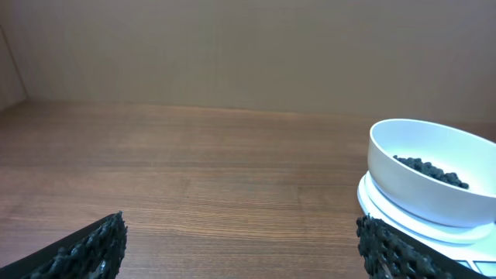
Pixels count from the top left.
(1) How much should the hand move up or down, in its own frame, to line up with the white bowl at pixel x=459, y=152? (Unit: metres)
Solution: 0.094 metres down
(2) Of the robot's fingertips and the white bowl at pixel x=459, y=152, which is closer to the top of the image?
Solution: the white bowl at pixel x=459, y=152
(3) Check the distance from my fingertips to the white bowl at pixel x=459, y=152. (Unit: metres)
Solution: around 0.384 metres
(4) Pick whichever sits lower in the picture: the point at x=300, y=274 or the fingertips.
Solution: the point at x=300, y=274
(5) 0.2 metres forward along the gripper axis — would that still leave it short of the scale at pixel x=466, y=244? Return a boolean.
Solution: false
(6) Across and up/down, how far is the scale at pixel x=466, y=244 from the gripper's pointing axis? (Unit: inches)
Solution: 9.4 inches to the right, 5.9 inches down
